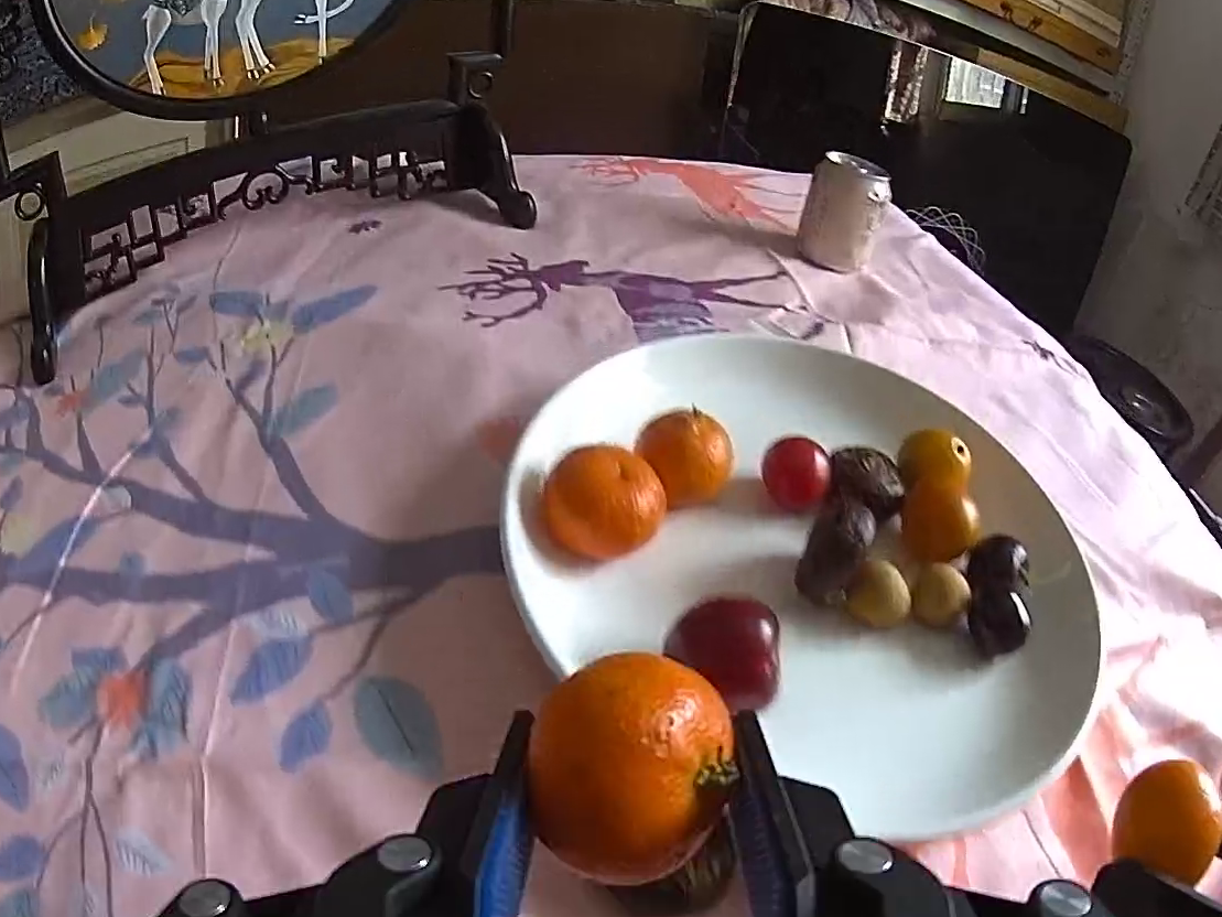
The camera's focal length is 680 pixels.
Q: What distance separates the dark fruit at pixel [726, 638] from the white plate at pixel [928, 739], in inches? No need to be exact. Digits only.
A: 4
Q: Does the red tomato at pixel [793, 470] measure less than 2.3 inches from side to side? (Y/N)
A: Y
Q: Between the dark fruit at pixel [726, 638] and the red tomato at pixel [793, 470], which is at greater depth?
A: red tomato
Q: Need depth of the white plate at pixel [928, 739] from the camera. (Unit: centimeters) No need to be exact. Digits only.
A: 23
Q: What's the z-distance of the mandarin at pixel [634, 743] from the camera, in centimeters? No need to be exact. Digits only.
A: 9
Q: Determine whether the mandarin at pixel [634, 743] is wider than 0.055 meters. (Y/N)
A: N
